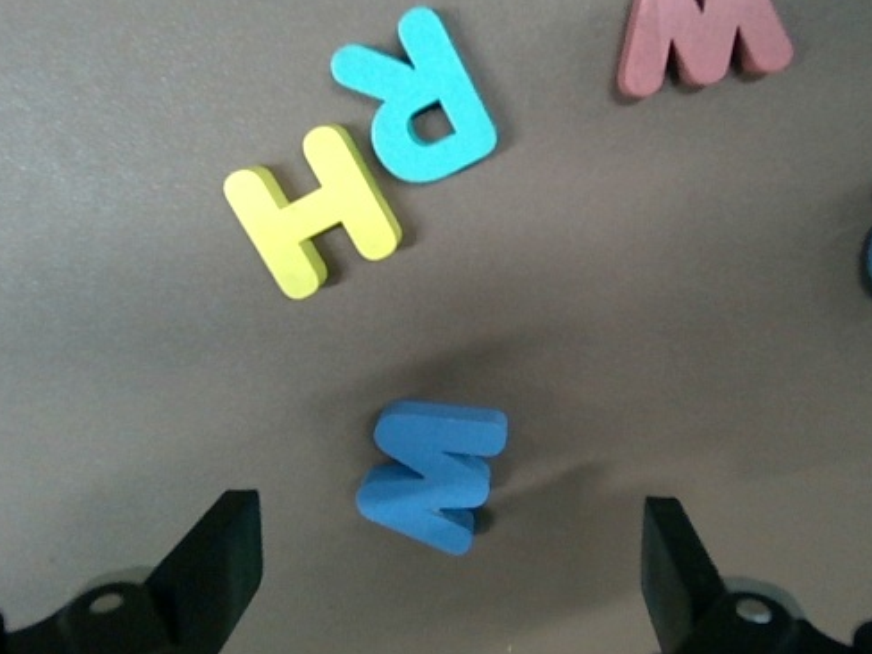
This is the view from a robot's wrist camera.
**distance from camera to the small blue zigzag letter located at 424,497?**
172 millimetres

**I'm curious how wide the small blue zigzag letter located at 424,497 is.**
27 millimetres

